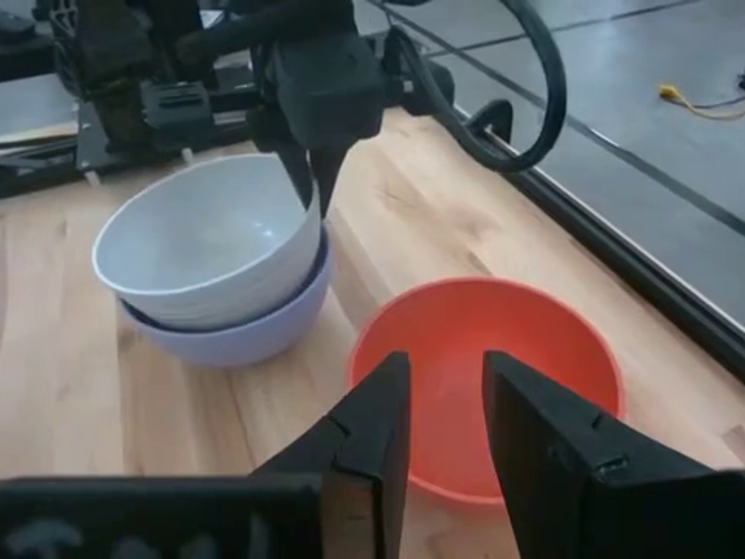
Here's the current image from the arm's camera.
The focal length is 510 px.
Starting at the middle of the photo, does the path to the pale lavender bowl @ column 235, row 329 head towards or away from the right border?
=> away from
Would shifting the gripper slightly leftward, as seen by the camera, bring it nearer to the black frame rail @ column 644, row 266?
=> no
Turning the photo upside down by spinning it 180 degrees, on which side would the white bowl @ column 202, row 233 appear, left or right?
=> right
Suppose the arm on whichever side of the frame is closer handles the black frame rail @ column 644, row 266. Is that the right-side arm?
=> yes
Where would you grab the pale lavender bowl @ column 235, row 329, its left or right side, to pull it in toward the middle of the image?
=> right
